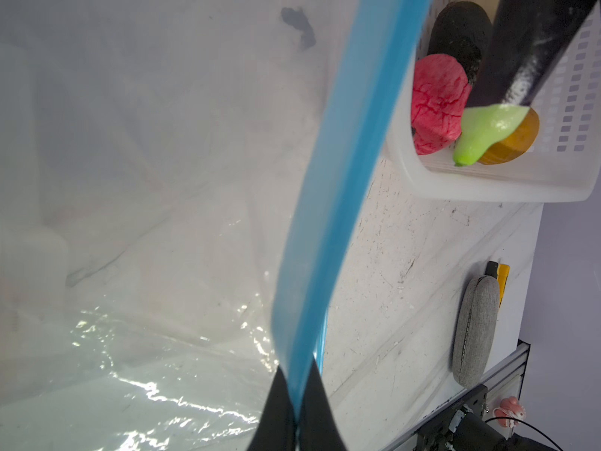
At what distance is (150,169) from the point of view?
15.3cm

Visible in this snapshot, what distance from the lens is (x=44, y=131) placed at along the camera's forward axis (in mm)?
127

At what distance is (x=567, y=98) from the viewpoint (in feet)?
0.90

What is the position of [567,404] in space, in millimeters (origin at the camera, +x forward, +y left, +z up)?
(558, -579, -362)

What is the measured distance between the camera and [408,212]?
0.29 meters

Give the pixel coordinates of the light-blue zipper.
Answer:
(338, 195)

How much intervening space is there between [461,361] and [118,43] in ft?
1.66

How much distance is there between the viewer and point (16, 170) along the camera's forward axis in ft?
0.41

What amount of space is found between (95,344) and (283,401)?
148 mm

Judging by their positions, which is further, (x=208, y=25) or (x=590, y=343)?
(x=590, y=343)

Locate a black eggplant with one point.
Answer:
[522,58]

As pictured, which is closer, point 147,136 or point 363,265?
point 147,136

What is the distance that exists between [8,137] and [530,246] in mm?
721

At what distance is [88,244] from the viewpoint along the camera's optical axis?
0.14 meters

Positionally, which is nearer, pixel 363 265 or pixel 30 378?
pixel 30 378

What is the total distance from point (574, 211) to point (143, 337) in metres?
0.74

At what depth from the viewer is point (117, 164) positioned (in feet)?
0.47

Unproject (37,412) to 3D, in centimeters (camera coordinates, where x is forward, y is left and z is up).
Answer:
(14.4, 15.0, -10.0)

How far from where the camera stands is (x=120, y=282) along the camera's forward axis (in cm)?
15.4
